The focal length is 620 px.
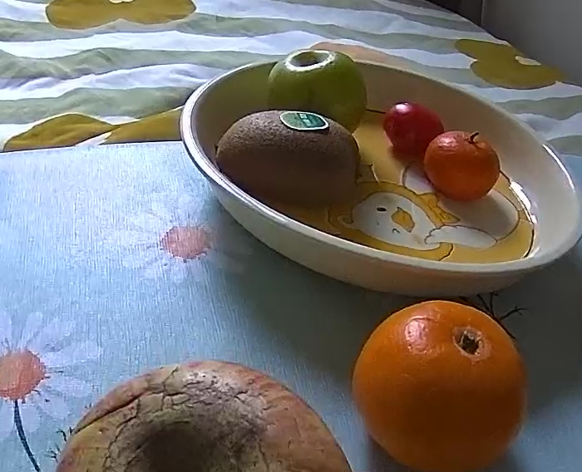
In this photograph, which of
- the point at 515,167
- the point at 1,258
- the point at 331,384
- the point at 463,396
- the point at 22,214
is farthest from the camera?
the point at 515,167

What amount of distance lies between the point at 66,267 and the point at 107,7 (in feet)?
2.949

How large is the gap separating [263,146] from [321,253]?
64 mm

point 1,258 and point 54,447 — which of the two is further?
point 1,258

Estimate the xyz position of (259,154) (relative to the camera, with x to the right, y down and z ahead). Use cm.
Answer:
(-1.3, -3.6, 27.0)

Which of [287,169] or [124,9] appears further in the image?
[124,9]

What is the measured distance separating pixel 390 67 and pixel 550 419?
23.5 centimetres

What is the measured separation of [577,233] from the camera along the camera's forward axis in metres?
0.256

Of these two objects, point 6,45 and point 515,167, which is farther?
point 6,45

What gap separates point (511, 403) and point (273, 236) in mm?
109

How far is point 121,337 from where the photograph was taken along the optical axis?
0.219 meters

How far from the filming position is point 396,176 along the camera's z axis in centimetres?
32.3

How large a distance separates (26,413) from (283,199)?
0.143 m

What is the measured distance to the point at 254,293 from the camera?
24.6 centimetres

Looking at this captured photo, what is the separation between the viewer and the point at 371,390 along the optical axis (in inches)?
7.15

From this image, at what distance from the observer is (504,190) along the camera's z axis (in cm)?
32.9

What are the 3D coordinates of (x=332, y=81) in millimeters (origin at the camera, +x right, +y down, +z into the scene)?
(22, -79, 308)

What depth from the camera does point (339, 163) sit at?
273 millimetres

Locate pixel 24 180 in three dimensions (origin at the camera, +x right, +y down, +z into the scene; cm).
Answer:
(-13.2, -3.1, 29.1)

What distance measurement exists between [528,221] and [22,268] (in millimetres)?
245

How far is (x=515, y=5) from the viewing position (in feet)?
4.488

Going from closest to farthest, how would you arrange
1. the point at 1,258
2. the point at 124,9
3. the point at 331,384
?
the point at 331,384
the point at 1,258
the point at 124,9

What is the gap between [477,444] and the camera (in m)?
0.174
